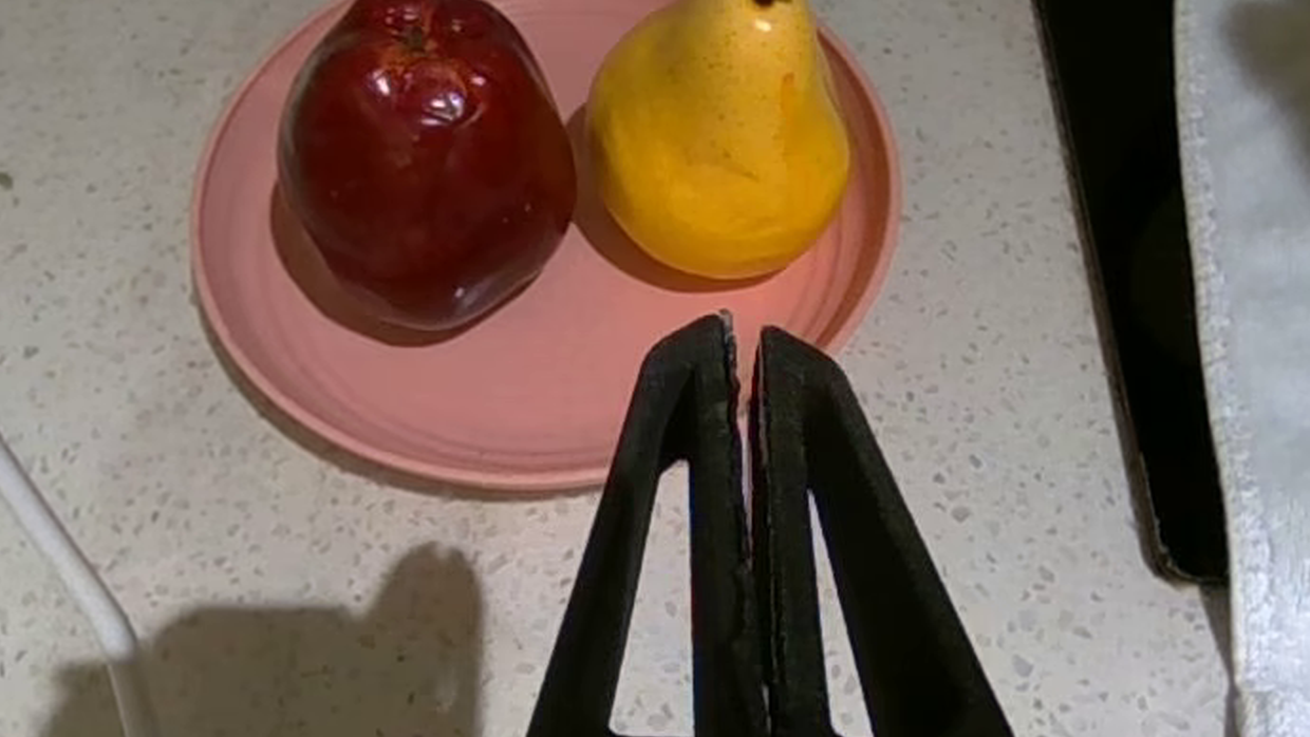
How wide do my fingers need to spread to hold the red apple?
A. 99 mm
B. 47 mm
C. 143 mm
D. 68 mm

D

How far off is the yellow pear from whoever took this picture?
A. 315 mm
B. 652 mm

A

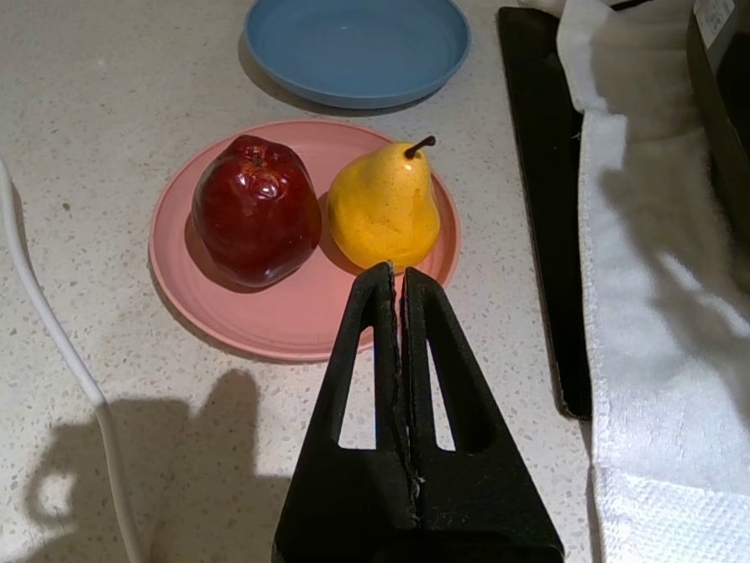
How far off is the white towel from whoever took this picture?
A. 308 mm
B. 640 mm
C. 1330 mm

A

